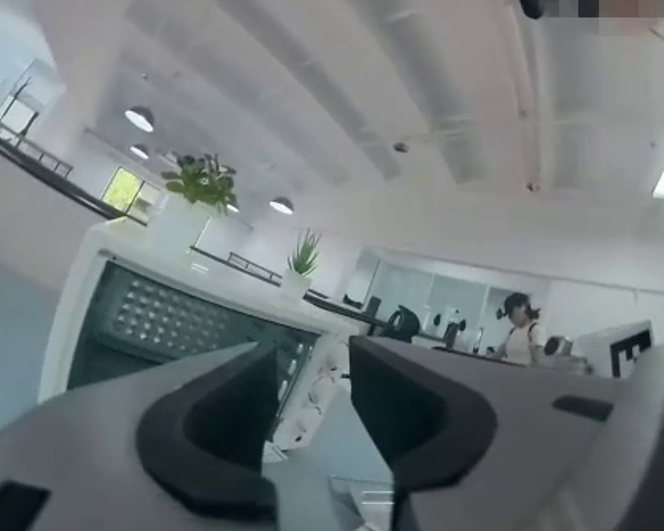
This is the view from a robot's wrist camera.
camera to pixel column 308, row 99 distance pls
around 3.009 metres
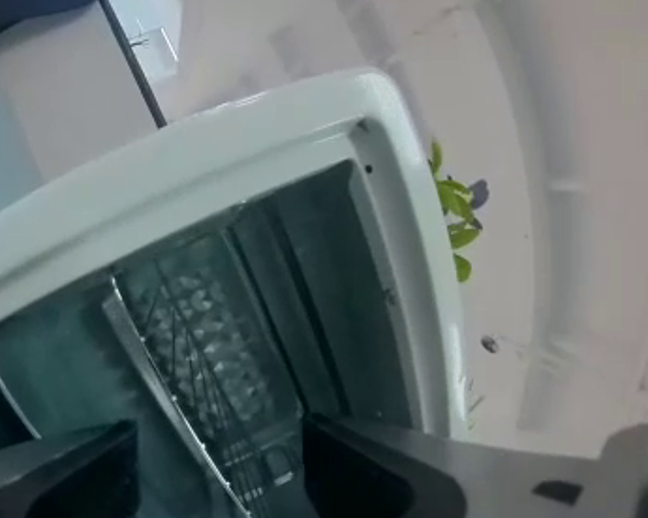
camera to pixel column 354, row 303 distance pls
around 0.140 metres
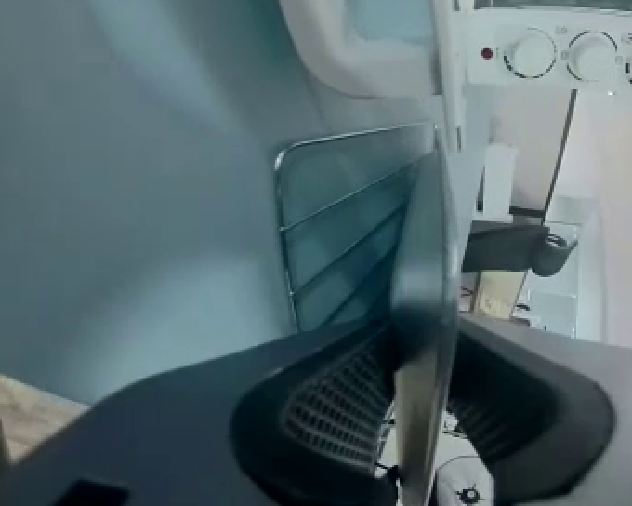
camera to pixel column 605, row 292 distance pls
around 2.163 metres
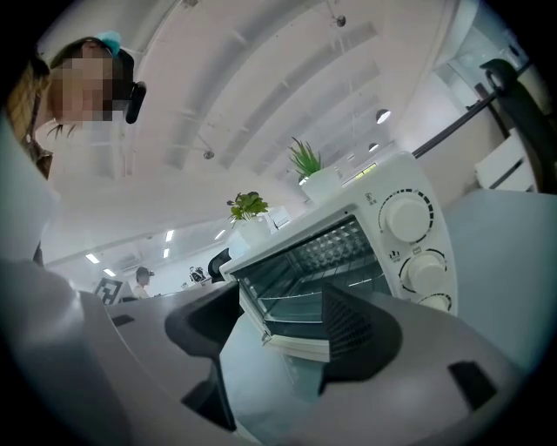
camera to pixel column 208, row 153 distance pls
around 2.033 metres
